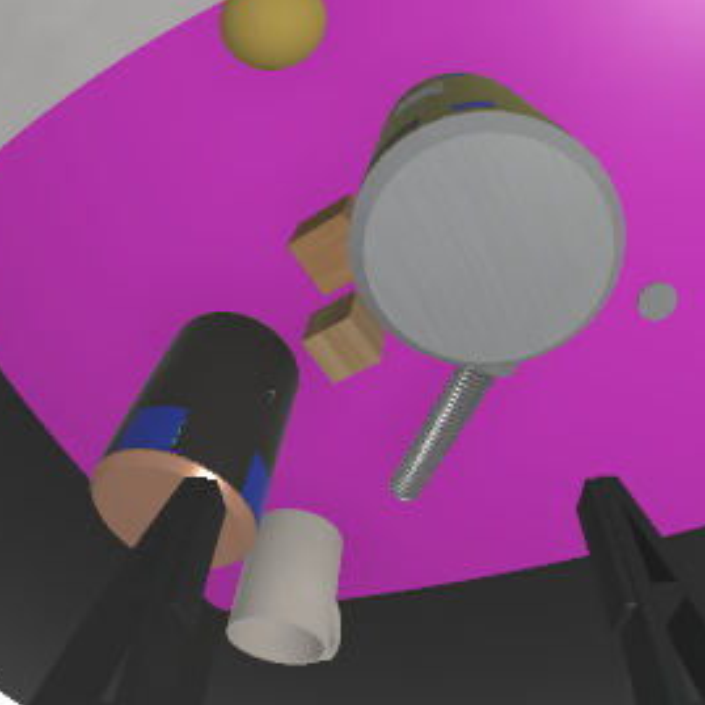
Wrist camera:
| viewer distance to the ball at <273, 22> (centimeters) | 17 |
| viewer distance to the cube at <344, 336> (centimeters) | 25 |
| viewer distance to the can at <483, 226> (centimeters) | 12 |
| viewer distance to the coin at <656, 300> (centimeters) | 25 |
| viewer distance to the bolt at <444, 428> (centimeters) | 28 |
